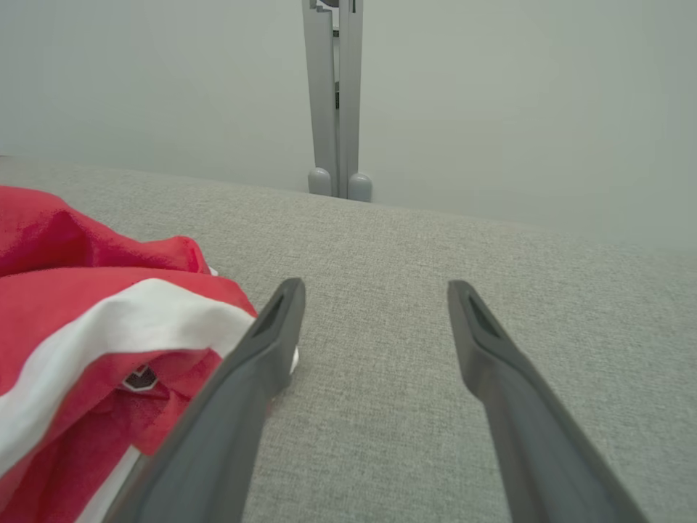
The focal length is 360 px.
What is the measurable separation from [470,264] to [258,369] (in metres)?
0.206

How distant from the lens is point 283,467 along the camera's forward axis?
0.151 metres

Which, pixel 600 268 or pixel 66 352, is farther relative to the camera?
pixel 600 268

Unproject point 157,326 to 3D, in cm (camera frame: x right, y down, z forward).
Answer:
(-6.5, 2.2, 12.5)

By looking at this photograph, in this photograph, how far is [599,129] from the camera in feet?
1.548

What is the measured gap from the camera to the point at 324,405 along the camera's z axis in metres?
0.171

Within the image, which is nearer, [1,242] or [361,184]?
[1,242]

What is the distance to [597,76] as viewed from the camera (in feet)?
1.420

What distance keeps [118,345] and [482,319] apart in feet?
0.379

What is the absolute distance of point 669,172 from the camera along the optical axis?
48.5cm

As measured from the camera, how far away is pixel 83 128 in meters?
0.667

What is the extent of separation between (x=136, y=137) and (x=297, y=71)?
0.342 meters

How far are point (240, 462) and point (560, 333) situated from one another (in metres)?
0.203

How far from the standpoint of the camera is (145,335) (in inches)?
4.88

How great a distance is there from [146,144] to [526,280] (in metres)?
0.681

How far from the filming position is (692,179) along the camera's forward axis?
483 millimetres

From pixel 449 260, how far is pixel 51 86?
29.92 inches

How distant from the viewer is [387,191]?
2.018 ft

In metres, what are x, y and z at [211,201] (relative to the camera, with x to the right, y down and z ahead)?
(-0.117, -0.051, 0.312)

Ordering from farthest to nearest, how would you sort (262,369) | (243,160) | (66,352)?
(243,160), (66,352), (262,369)

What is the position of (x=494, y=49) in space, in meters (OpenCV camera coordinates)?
(0.185, -0.269, 0.443)

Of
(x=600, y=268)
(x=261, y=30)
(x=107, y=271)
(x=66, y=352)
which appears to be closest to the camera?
(x=66, y=352)

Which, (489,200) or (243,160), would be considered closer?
(489,200)
